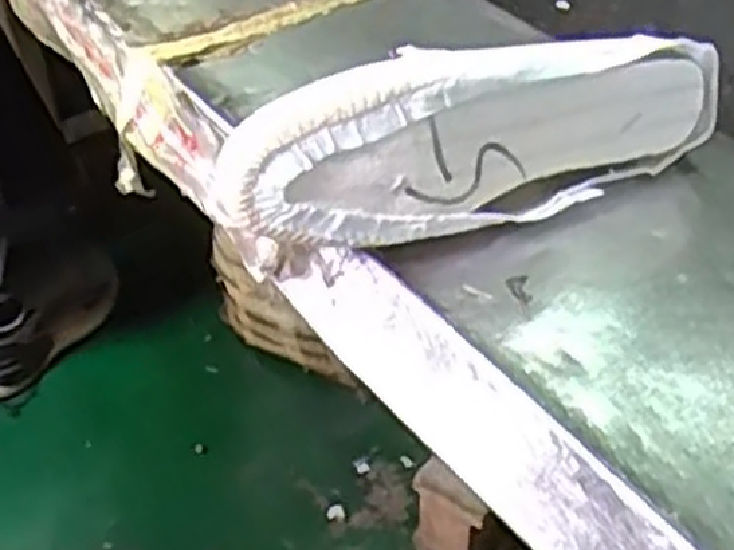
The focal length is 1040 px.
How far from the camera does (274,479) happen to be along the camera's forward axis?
128.6cm

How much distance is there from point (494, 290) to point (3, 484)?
987mm

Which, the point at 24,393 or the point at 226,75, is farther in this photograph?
the point at 24,393

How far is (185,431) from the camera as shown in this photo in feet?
4.421

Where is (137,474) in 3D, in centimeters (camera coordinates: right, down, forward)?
(-28.2, 24.5, 129.0)

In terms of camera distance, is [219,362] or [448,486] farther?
[219,362]

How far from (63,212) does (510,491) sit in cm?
99.1

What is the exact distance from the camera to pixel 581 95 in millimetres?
500

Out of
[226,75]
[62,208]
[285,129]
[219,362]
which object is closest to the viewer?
[285,129]

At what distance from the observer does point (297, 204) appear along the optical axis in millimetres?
474

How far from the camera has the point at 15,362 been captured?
138.6cm

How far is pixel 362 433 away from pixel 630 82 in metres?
0.889

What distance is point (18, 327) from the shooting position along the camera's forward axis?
138.1cm

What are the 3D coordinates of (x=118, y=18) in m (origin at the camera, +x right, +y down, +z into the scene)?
(-0.174, -0.180, 0.735)

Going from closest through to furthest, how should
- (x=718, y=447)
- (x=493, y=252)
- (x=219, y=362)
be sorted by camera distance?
(x=718, y=447)
(x=493, y=252)
(x=219, y=362)

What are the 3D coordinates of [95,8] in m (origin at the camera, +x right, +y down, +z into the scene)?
(-0.187, -0.184, 0.724)

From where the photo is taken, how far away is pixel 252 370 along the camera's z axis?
57.57 inches

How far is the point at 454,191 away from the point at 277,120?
9.2 centimetres

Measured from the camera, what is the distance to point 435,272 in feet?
1.637

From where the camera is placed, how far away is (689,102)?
0.527m

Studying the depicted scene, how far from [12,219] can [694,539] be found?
1055mm

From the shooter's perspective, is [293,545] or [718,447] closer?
[718,447]

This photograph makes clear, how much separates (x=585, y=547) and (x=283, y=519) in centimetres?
88.0
